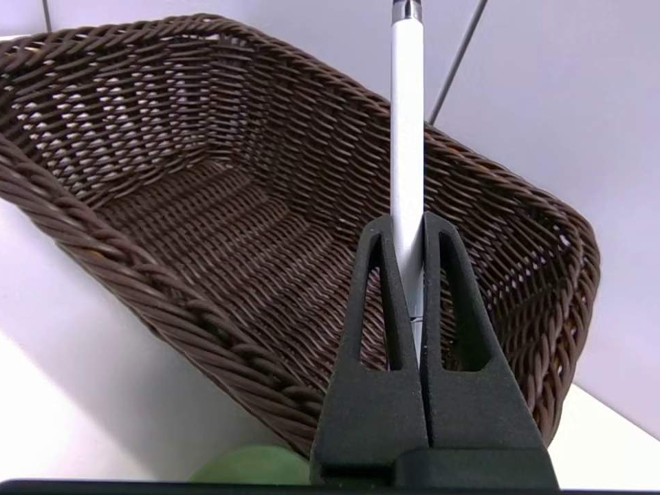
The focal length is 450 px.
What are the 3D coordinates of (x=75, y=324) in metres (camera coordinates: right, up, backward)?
(-0.138, -0.042, -0.254)

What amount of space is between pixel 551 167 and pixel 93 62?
0.925 ft

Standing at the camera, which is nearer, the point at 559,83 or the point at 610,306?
the point at 559,83

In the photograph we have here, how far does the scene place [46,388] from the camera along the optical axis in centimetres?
22.3

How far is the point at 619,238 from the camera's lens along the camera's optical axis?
25.1cm

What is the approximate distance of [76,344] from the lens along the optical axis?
244 millimetres

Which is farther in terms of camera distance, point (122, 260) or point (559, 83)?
point (559, 83)

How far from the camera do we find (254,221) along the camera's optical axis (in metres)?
0.35

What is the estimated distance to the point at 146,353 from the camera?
0.25m

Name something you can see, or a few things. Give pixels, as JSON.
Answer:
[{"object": "white pen", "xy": [406, 124]}]

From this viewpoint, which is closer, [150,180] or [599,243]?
[599,243]

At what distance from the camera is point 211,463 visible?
205 millimetres

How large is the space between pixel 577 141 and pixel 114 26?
0.29 m

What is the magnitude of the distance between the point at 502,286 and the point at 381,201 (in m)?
0.10

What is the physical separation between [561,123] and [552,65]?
32 mm

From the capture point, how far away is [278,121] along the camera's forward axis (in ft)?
1.13

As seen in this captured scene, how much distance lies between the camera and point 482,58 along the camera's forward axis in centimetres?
26.2

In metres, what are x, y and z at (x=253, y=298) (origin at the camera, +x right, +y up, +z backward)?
(-0.048, -0.032, -0.290)
